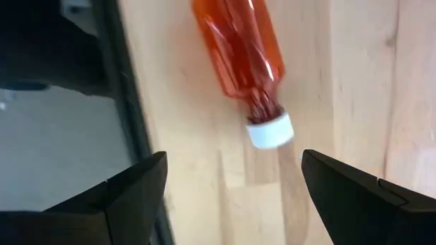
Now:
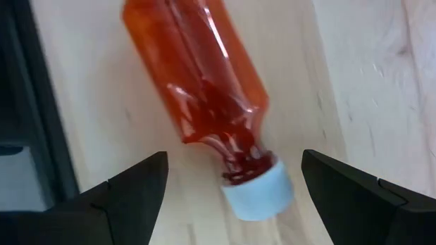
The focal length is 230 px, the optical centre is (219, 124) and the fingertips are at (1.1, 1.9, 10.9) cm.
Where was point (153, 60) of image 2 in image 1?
[209, 29]
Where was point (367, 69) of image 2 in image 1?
[360, 53]
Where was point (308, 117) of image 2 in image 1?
[310, 85]
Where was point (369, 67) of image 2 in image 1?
[362, 51]
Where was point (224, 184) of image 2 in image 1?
[246, 123]
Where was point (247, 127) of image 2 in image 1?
[269, 87]
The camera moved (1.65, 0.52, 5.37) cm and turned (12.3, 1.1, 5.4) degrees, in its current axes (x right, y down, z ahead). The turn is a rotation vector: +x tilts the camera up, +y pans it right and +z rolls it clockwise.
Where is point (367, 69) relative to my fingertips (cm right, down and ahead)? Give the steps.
Same point in image 1: (360, 53)
Lens distortion: small
Corrected for the turn = (360, 53) rotated by (-12.3, -1.1, -5.4) degrees = (343, 93)
Disparity in x = 343 − 367 = -24 px
Pixels from centre = 343 − 219 = 124 px
Depth = (focal length × move right − pixels from centre × move ahead) / disparity = (230 × 1.65 − 124 × 5.37) / (-24) = (379.5 − 665.88) / (-24) = -286.38 / (-24) = 11.9 cm
Right of the camera ≈ 7.8 cm
Down from the camera ≈ -2.9 cm
From the fingertips = (right, down, depth) − fingertips = (7.8, -2.9, 11.9) − (1.1, 1.9, 10.9) = (6.7, -4.8, 1.0) cm
Between the fingers? no
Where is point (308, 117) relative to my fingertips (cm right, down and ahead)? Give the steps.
Same point in image 1: (310, 85)
Lens distortion: small, but the point shifts too little to triangulate reliably
Estimated depth ≈ 12.0 cm
Right of the camera = (x − centre x) × depth / focal length = (308 − 219) × 12.0 / 230 = 4.6 cm
Down from the camera = (y − centre y) × depth / focal length = (117 − 124) × 12.0 / 230 = -0.4 cm
From the fingertips = (right, down, depth) − fingertips = (4.6, -0.4, 12.0) − (1.1, 1.9, 10.9) = (3.5, -2.3, 1.1) cm
Between the fingers? no
